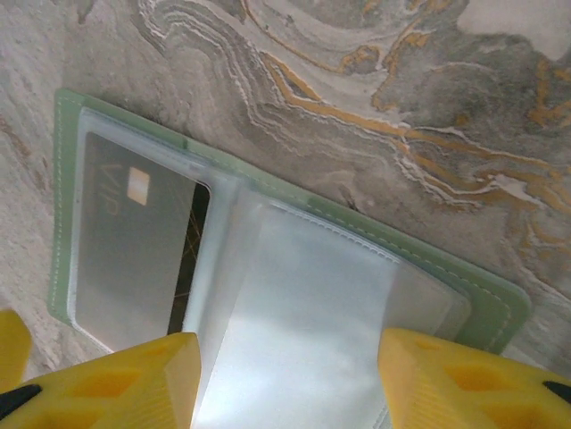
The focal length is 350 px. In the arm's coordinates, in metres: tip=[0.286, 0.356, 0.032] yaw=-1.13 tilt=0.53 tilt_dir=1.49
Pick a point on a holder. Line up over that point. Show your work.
Holder: at (67, 180)
Spot straight below the gripper: (305, 329)
Offset right in the picture ~ -0.098 m
Offset up in the picture ~ 0.042 m
Picture right, in the arm's axes = (cos(yaw), sin(yaw)) = (cos(-1.13), sin(-1.13)) = (0.427, -0.904)
Picture up, in the arm's axes = (-sin(yaw), cos(yaw)) = (0.904, 0.427)
Move = offset right * picture right + offset up * picture up = -0.098 * (0.427, -0.904) + 0.042 * (0.904, 0.427) = (-0.004, 0.107) m
New position = tip + move = (0.286, 0.356) + (-0.004, 0.107) = (0.282, 0.463) m
Distance to move = sqrt((-0.004)**2 + 0.107**2) = 0.107 m
Lined up before the move (within 0.02 m)? 0.107 >= 0.02, so no
